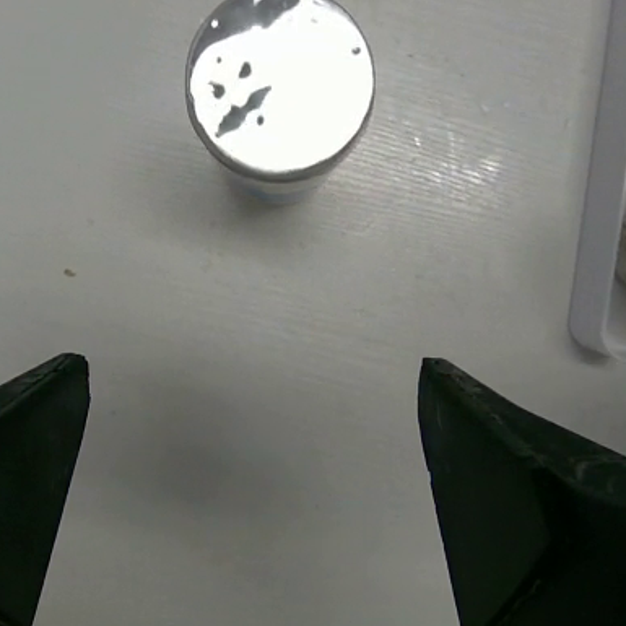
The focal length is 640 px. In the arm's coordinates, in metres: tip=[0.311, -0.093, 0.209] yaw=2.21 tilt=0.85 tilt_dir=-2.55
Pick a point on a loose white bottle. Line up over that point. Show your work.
Loose white bottle: at (282, 80)
Going straight down, the gripper lands at: (249, 316)
Error right in the image ~ 0.010 m
Error up in the image ~ 0.081 m
Image right, in the arm's axes = (cos(yaw), sin(yaw)) = (cos(2.21), sin(2.21)) = (-0.597, 0.803)
Image up, in the arm's axes = (-sin(yaw), cos(yaw)) = (-0.803, -0.597)
Move = error right * image right + error up * image up = 0.010 * (-0.597, 0.803) + 0.081 * (-0.803, -0.597) = (-0.071, -0.040) m
Goal = tip + move = (0.311, -0.093) + (-0.071, -0.040) = (0.240, -0.133) m
Distance to move = sqrt((-0.071)**2 + (-0.040)**2) = 0.081 m
Lined up already (within 0.02 m)? 0.081 >= 0.02, so no
